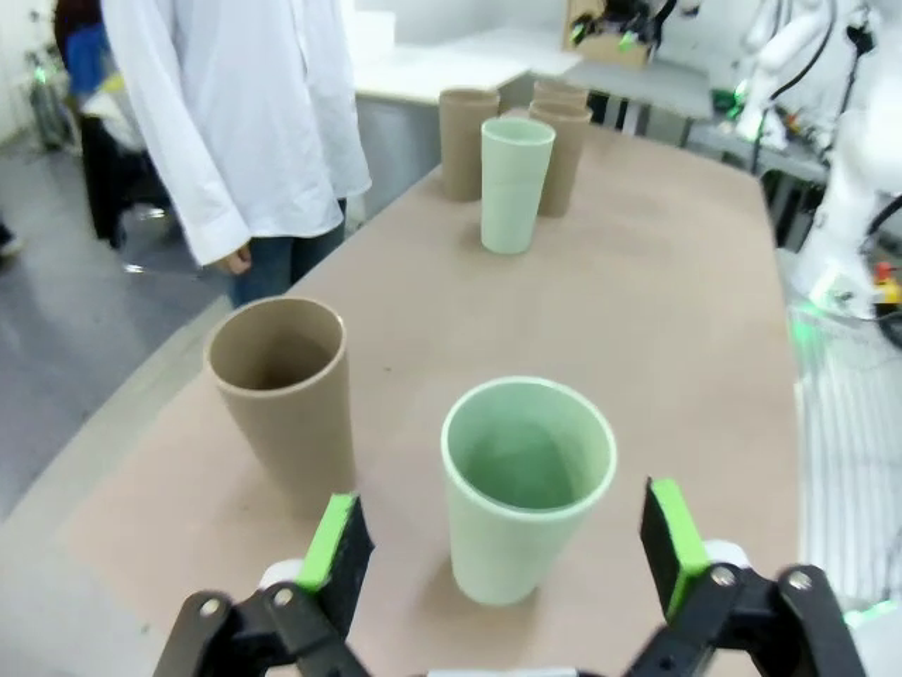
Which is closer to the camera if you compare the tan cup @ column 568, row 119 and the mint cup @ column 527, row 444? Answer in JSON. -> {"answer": "mint cup"}
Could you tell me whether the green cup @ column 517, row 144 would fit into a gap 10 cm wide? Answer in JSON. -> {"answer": true}
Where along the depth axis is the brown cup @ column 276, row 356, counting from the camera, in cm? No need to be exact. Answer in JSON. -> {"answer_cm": 34}
